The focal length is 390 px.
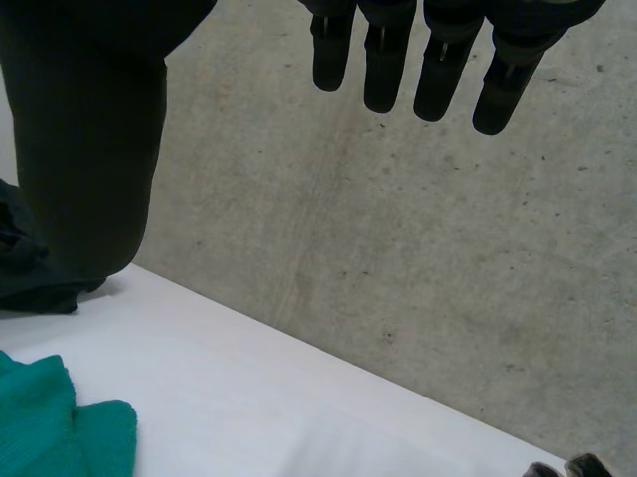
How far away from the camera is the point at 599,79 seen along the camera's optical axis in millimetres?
590

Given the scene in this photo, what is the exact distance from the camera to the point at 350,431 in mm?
503

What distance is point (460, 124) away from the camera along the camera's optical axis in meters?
0.65

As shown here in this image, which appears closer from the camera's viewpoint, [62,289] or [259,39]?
[62,289]

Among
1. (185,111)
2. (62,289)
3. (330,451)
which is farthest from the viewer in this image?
(185,111)

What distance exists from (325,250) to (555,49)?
49.5cm

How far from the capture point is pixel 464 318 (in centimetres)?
66.3

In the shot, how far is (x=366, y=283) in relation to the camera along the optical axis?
28.00 inches

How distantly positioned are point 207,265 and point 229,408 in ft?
1.28

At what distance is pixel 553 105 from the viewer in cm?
61.0

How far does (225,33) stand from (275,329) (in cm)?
59.5

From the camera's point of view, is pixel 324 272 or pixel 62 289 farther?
pixel 324 272

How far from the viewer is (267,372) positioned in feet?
1.92

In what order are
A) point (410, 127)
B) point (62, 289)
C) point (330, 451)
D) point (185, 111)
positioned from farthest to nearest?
1. point (185, 111)
2. point (410, 127)
3. point (62, 289)
4. point (330, 451)

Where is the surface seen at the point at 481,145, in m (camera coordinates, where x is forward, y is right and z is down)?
(0.645, 0.274, -0.148)

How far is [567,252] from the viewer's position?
0.61m

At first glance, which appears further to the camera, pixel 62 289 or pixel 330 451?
pixel 62 289

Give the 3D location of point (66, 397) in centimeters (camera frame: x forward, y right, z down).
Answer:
(37.2, -23.8, 15.5)

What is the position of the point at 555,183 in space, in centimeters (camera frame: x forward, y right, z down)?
(61.4, 38.0, -8.2)

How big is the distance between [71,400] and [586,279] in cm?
70.3

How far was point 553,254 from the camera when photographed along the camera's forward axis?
618mm

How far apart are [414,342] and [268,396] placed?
0.29 metres

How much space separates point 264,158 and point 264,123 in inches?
2.65
